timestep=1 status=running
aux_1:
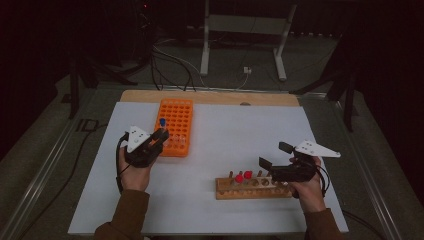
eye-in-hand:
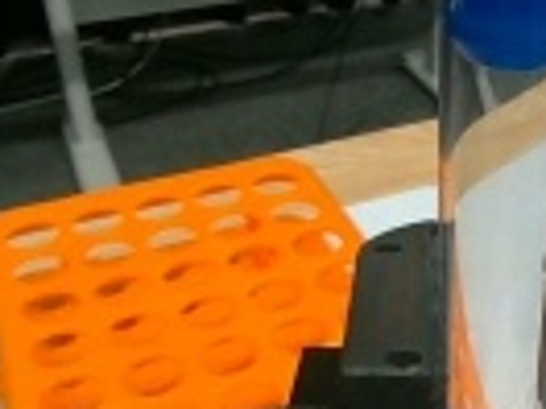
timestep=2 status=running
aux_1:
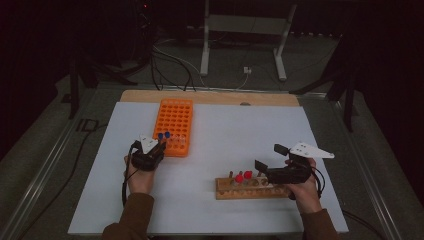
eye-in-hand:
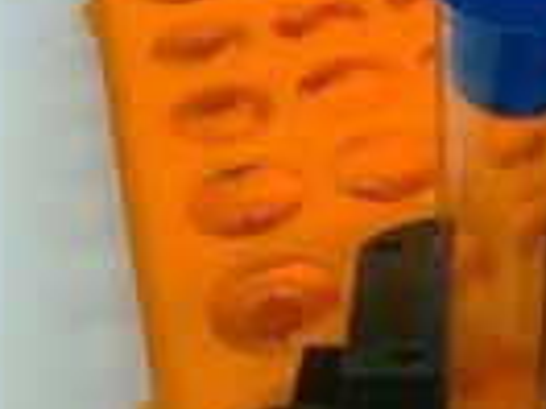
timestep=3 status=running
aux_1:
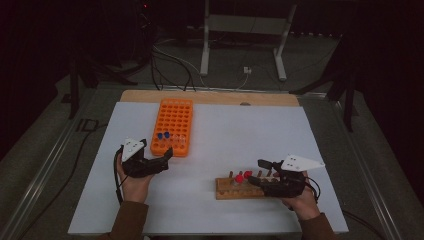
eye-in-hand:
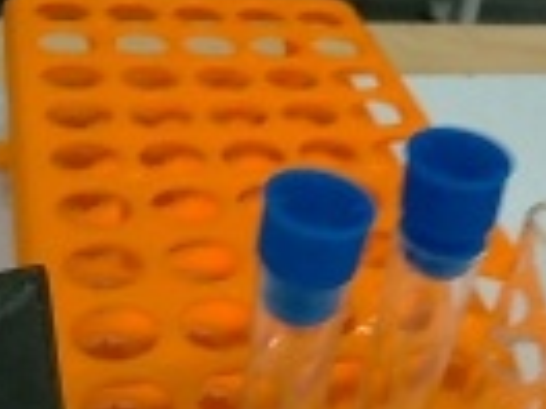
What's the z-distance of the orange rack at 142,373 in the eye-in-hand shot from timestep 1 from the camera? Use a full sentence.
Seen from the camera, the orange rack at 142,373 in the eye-in-hand shot from timestep 1 lies at a depth of 270 mm.
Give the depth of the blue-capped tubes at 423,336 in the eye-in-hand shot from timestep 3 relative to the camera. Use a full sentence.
The z-distance from the camera to the blue-capped tubes at 423,336 in the eye-in-hand shot from timestep 3 is 148 mm.
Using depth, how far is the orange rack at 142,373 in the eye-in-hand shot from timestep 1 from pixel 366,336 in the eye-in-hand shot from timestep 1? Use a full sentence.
The distance separating the orange rack at 142,373 in the eye-in-hand shot from timestep 1 and pixel 366,336 in the eye-in-hand shot from timestep 1 is roughly 199 mm.
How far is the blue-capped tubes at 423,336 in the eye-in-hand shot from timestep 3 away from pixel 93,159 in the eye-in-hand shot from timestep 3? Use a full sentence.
Pixel 93,159 in the eye-in-hand shot from timestep 3 lies at a distance from the blue-capped tubes at 423,336 in the eye-in-hand shot from timestep 3 of about 136 mm.
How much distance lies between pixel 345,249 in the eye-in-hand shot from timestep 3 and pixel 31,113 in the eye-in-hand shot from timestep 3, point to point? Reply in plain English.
Straight-line distance, pixel 345,249 in the eye-in-hand shot from timestep 3 to pixel 31,113 in the eye-in-hand shot from timestep 3: 165 mm.
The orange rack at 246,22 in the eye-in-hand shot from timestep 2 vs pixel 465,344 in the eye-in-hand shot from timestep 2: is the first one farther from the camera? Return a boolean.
true
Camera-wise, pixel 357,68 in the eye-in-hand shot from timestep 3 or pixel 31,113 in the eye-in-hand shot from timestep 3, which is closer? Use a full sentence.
Looking at pixel 357,68 in the eye-in-hand shot from timestep 3 and pixel 31,113 in the eye-in-hand shot from timestep 3, the camera sits closer to pixel 31,113 in the eye-in-hand shot from timestep 3.
